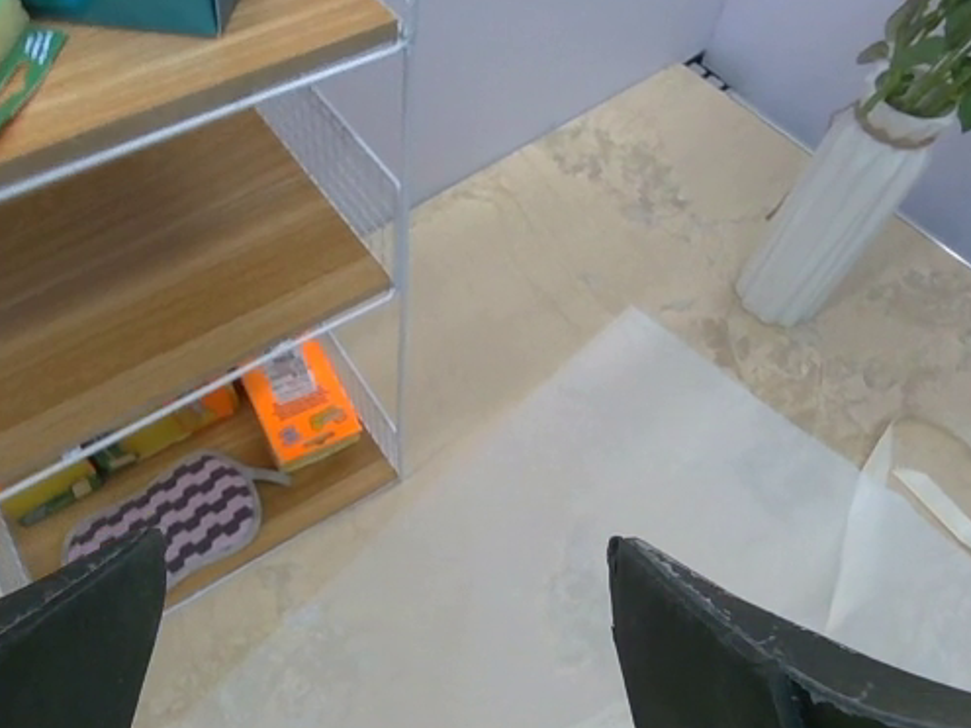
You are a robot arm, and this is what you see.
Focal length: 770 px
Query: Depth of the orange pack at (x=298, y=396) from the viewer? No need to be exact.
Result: The camera is 0.62 meters from the orange pack at (x=298, y=396).
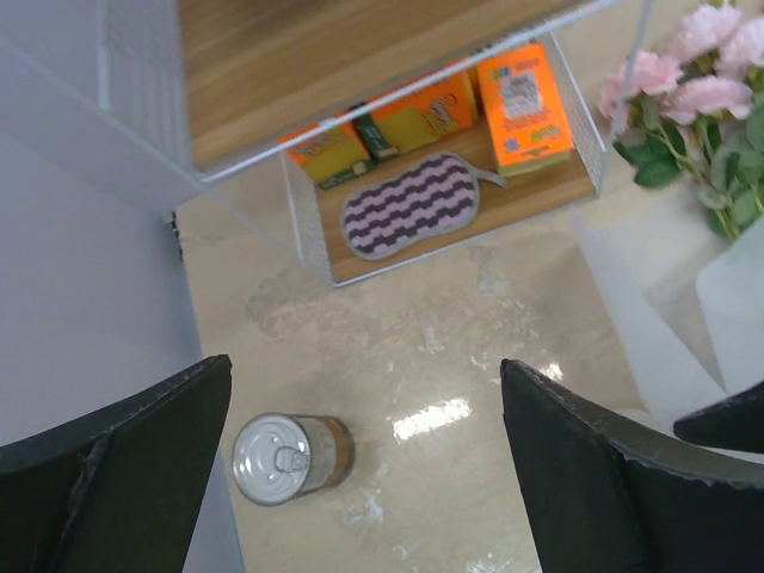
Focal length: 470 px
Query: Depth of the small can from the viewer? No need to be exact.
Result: The camera is 0.39 meters from the small can.
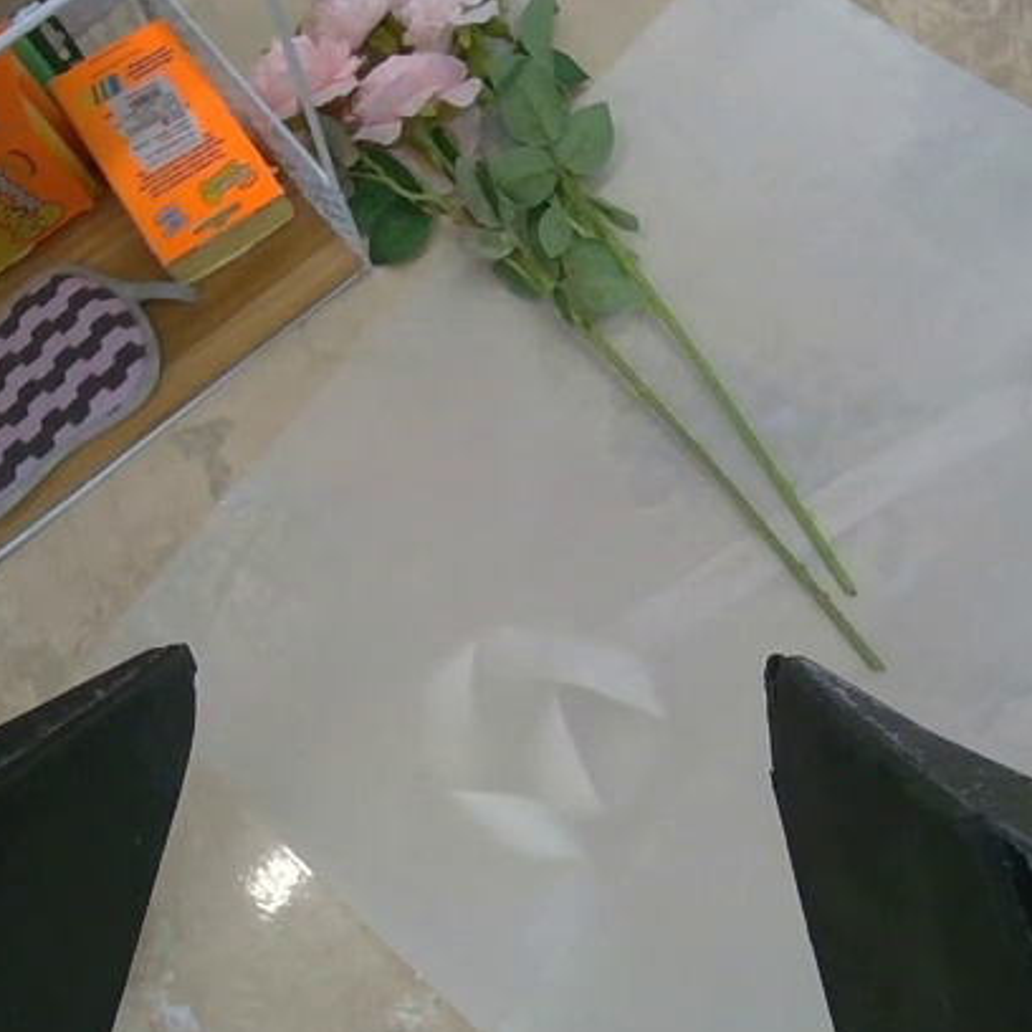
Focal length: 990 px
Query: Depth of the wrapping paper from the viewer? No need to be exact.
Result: The camera is 0.50 meters from the wrapping paper.
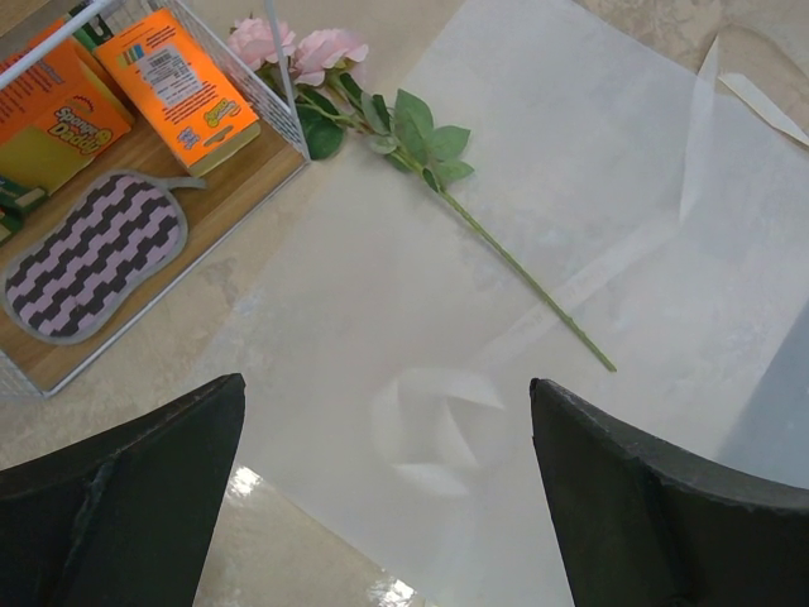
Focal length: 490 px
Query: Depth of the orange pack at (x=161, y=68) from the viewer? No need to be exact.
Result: The camera is 0.40 meters from the orange pack at (x=161, y=68).
